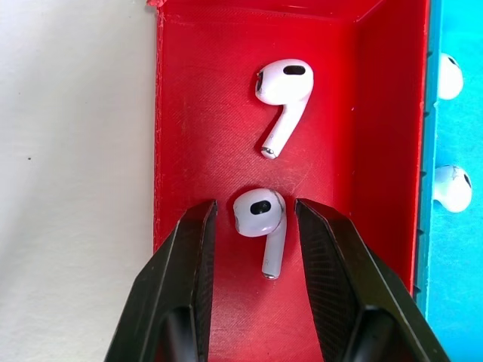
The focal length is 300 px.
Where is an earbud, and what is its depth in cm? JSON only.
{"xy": [285, 81], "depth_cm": 10.3}
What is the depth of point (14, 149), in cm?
10.3
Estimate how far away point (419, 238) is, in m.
0.093
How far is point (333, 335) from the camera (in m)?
0.067
